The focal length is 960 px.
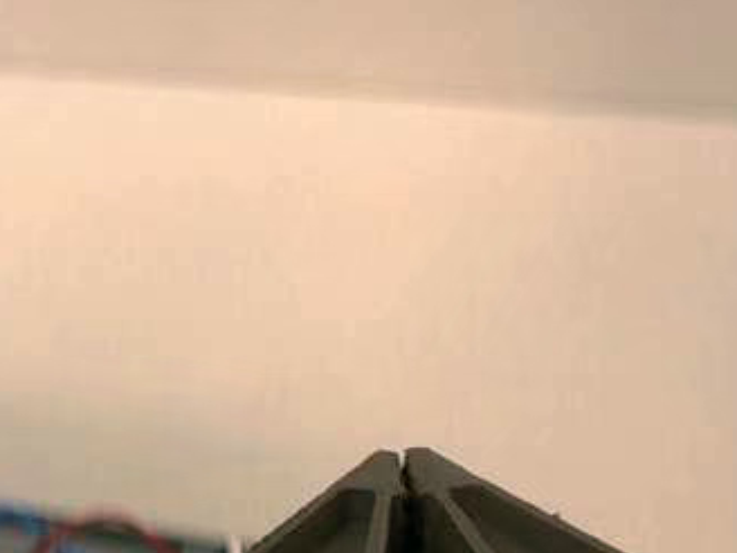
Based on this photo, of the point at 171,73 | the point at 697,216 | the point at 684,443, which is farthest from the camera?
the point at 171,73

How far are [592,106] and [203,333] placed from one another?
0.277m

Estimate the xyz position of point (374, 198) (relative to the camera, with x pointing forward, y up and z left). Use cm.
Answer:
(57.8, 4.6, -0.3)

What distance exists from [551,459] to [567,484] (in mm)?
15

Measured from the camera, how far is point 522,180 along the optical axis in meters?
0.574

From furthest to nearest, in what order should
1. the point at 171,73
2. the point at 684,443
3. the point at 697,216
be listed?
the point at 171,73 → the point at 697,216 → the point at 684,443

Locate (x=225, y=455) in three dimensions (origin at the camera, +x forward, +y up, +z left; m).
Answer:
(0.475, -0.090, 0.072)

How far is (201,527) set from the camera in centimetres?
45.2

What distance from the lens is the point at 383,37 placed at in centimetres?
59.5

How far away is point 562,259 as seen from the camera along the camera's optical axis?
1.745 ft

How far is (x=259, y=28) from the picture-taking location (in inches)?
24.05

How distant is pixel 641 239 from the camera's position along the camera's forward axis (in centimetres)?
53.5

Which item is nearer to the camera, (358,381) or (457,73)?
(358,381)

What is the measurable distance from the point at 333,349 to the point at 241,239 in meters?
0.102

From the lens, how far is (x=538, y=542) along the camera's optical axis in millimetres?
100

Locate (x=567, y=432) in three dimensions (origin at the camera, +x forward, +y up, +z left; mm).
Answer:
(463, -76, -96)

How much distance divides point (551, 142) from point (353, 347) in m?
0.188

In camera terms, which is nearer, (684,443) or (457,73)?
(684,443)

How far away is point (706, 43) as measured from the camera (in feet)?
1.802

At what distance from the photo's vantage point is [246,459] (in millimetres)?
473

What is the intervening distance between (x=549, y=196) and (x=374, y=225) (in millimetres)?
103

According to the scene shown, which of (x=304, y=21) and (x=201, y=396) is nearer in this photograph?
(x=201, y=396)
